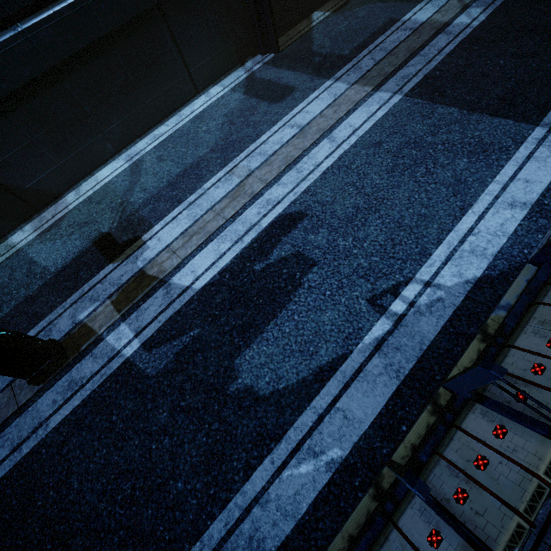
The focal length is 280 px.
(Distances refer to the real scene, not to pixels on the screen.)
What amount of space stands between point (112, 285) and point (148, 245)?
110 cm

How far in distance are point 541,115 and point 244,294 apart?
6.75 metres

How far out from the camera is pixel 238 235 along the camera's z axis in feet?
18.5

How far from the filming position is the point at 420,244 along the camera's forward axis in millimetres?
4617

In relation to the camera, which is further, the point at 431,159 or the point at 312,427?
the point at 431,159

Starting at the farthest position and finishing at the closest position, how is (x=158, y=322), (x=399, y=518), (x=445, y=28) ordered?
(x=445, y=28) > (x=158, y=322) > (x=399, y=518)

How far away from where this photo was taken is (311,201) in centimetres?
565

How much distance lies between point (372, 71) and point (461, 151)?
12.5ft

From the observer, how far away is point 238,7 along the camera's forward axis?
335 inches

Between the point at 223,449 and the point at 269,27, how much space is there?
37.3 ft

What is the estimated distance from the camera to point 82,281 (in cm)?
599

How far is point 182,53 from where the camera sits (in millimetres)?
8117

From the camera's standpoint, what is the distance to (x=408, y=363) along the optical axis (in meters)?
3.78

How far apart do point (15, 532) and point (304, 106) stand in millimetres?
9889

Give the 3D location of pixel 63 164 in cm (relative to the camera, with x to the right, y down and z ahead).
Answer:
(-580, -302, 753)

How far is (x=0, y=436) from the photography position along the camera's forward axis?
464cm

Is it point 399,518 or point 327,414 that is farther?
point 327,414

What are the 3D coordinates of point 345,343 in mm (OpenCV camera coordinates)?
(1044, 1018, 4098)

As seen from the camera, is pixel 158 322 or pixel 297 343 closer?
pixel 297 343

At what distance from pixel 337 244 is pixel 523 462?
11.7ft

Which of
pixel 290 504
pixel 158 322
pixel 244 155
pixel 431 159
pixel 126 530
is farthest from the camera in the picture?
pixel 244 155

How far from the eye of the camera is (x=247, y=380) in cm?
416

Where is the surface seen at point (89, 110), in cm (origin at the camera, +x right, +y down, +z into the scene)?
(-494, -437, 730)
